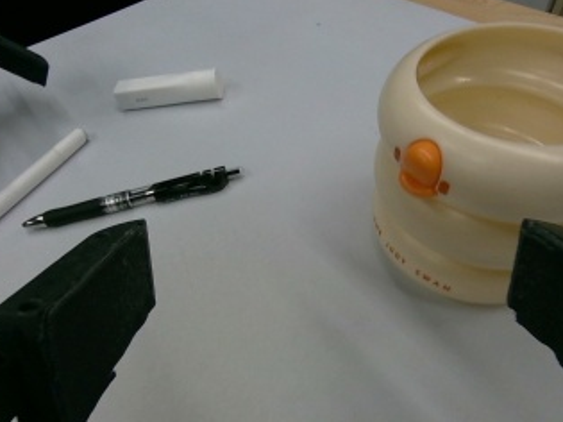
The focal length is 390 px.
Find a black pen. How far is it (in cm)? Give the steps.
Pixel: (204, 183)
Opposite edges: (28, 227), (239, 174)
Size in the image = √((239 - 28)² + (227 - 174)²) = 218 px
Physical size ≈ 14.3 cm
Depth = focal length · physical size / size in the image = 390 · 14.3 / 218 = 25.6 cm
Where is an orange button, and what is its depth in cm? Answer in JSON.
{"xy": [422, 156], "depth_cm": 13.4}
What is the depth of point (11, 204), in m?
0.270
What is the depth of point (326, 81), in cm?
32.7
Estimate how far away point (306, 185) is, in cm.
25.5
